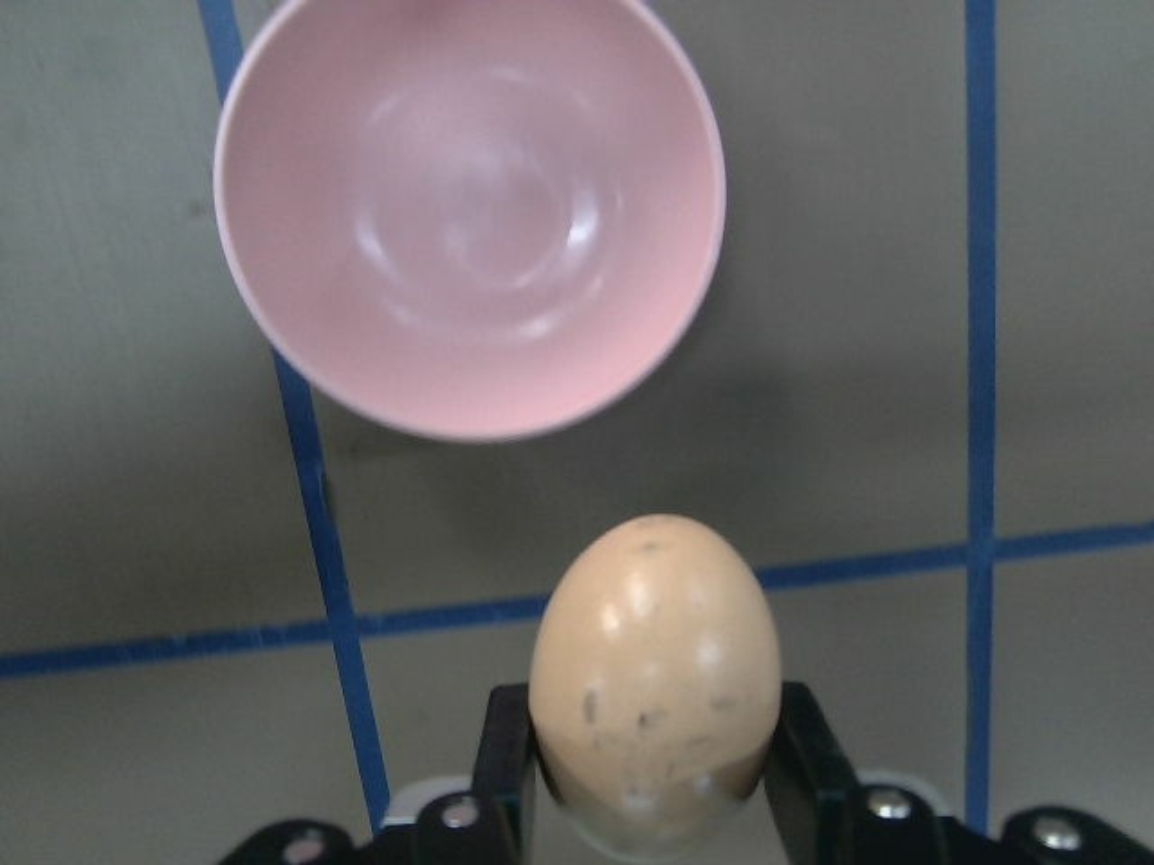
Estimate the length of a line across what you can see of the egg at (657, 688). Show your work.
Physical size ~ 4.3 cm
Endpoints: (529, 688), (779, 688)
Size in pixels = 779 - 529 = 250 px
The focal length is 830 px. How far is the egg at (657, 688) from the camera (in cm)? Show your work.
Depth = focal length * physical size / size in pixels = 830 * 4.3 / 250 = 14.3 cm
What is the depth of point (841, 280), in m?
0.29
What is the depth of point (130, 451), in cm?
29.7
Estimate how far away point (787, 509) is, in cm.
31.6
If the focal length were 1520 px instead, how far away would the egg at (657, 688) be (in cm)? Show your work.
Depth = focal length * physical size / size in pixels = 1520 * 4.3 / 250 = 26.1 cm
